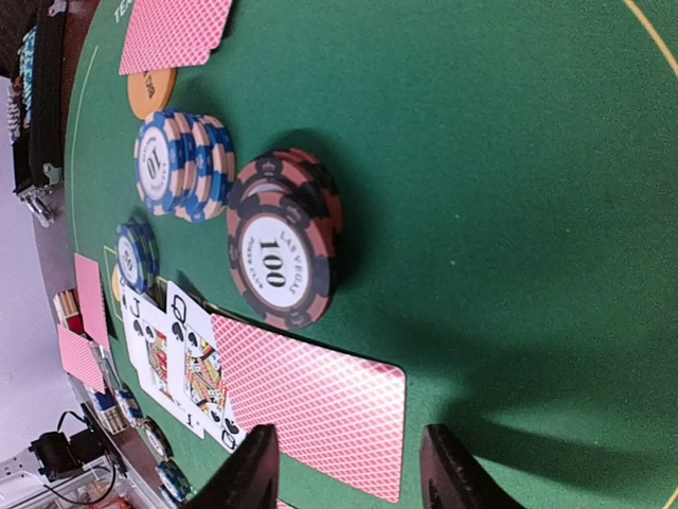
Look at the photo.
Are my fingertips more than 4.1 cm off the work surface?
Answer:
Nope
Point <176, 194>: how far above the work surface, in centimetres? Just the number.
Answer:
1.6
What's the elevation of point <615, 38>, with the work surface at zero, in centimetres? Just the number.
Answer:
0.0
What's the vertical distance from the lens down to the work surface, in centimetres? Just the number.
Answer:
7.9
